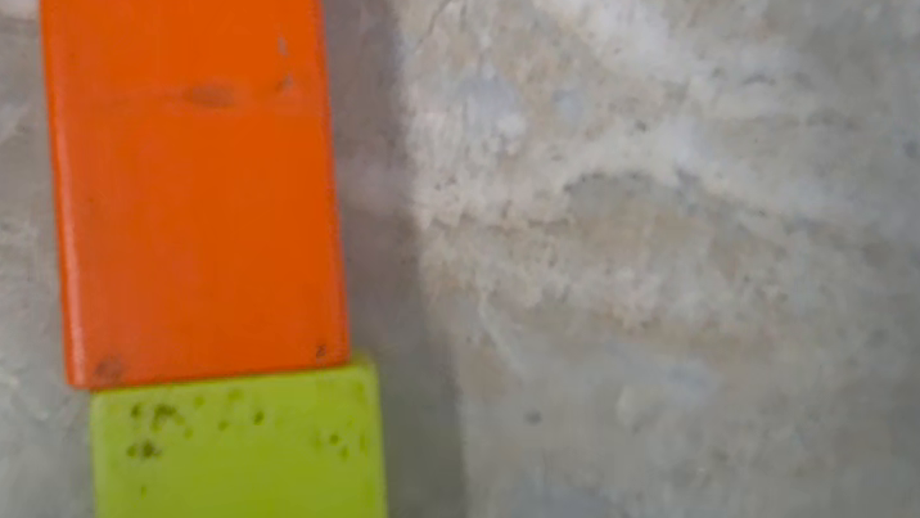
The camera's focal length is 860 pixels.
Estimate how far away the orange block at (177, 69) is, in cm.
8.9
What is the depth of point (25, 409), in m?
0.103
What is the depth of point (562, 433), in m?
0.105
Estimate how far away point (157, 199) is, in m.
0.090
